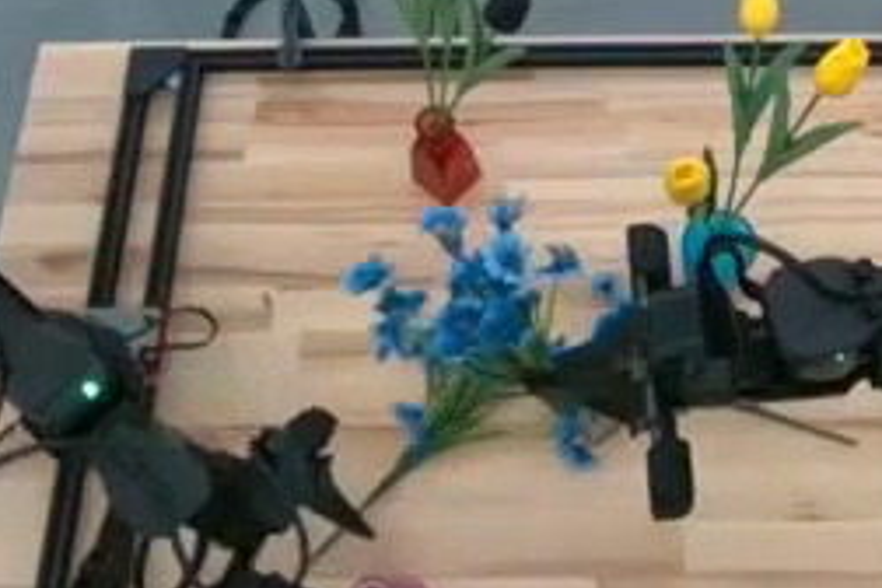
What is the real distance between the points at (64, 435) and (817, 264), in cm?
52.6
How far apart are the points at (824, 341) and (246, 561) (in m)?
0.463
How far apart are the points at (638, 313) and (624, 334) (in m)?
0.021
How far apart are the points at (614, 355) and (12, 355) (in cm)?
41.4
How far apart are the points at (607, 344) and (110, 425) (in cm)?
35.1
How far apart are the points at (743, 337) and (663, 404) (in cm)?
6.5
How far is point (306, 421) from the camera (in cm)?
86.8
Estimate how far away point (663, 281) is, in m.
0.739
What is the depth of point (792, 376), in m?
0.696
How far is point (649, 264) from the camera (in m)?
0.726
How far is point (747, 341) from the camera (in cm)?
69.9
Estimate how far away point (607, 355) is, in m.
0.725
